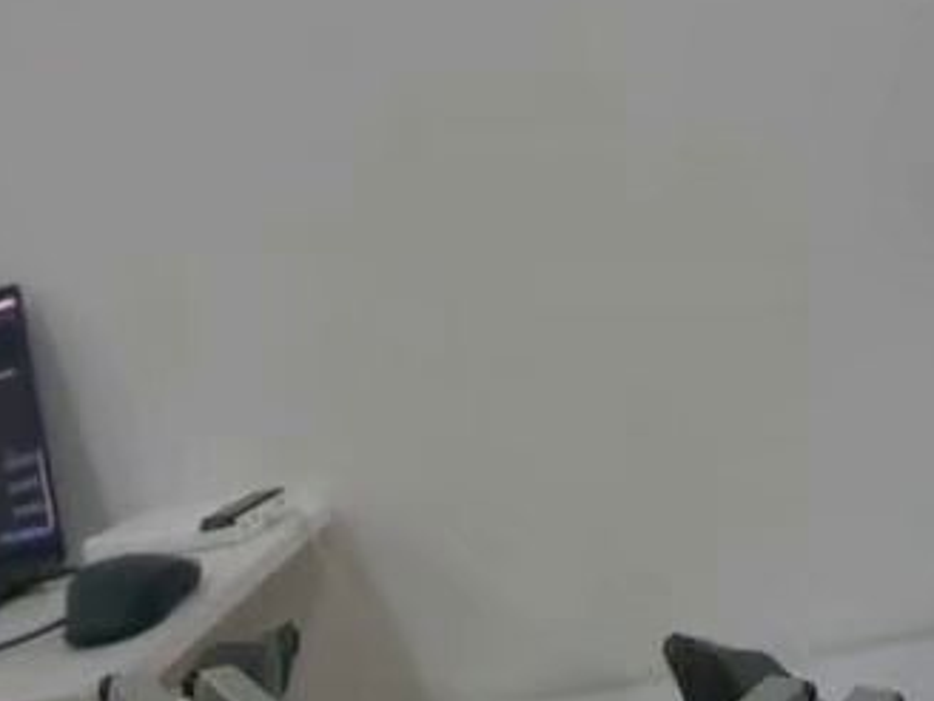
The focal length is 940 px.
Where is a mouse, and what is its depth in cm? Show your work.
Pixel: (132, 588)
Edge pixels: (66, 615), (201, 570)
Size in pixels = sqrt((201 - 66)^2 + (615 - 570)^2) = 142 px
Real size: about 8.8 cm
Depth = focal length * real size / size in pixels = 940 * 8.8 / 142 = 58.3 cm
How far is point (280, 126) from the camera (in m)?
0.78
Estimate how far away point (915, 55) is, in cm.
65.3
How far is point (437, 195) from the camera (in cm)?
75.2
